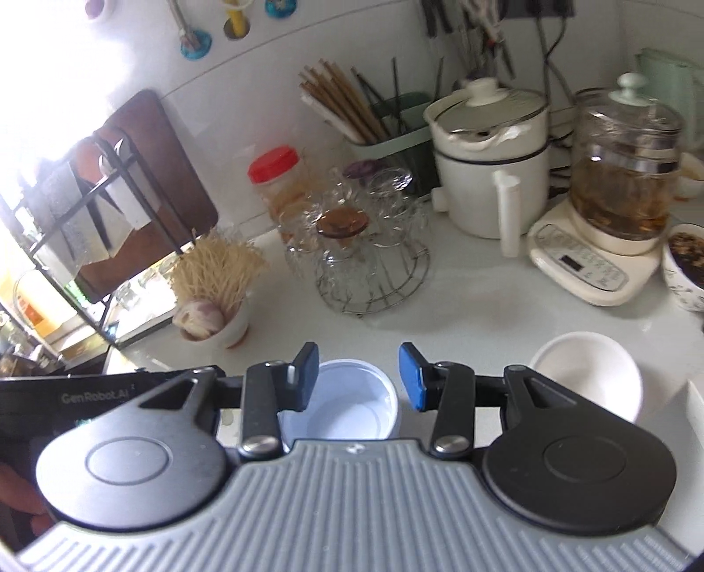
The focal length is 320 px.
Q1. Tell me how far into the scene the white pot sits, measured from the camera. Use meters. A rough figure will do. Digits only.
A1. 0.36

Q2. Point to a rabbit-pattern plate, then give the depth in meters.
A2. not found

